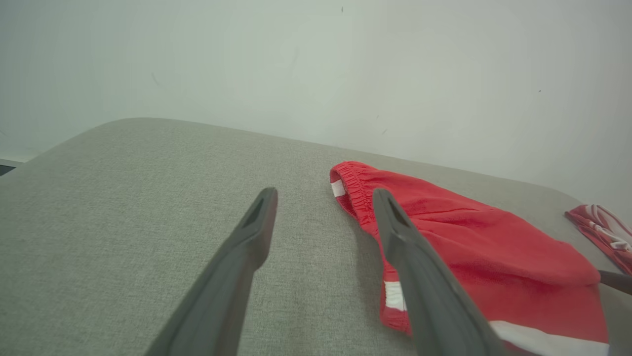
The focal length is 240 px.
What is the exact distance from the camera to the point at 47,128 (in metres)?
0.583

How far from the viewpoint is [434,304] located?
0.061m

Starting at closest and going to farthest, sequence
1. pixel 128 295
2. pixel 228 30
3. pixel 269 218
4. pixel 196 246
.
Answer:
1. pixel 269 218
2. pixel 128 295
3. pixel 196 246
4. pixel 228 30

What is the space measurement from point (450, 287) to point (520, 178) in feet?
3.032

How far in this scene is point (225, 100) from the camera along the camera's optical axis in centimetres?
58.0

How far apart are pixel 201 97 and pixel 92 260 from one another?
1.557ft

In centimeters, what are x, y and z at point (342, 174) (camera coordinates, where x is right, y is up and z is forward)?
(3.1, -0.5, 27.1)

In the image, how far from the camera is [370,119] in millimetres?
625

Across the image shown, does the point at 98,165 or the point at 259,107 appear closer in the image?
the point at 98,165

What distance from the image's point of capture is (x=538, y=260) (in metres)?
0.216

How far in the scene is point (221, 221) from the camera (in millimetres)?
234

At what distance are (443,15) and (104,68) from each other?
2.532ft

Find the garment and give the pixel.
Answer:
(468, 237)

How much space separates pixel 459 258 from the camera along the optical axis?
7.72 inches

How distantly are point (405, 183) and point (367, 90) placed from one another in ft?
1.245

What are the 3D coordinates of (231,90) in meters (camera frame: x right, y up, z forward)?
(-0.199, 0.189, 0.569)

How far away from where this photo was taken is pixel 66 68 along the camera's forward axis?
521 millimetres

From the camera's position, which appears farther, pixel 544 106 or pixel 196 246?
pixel 544 106
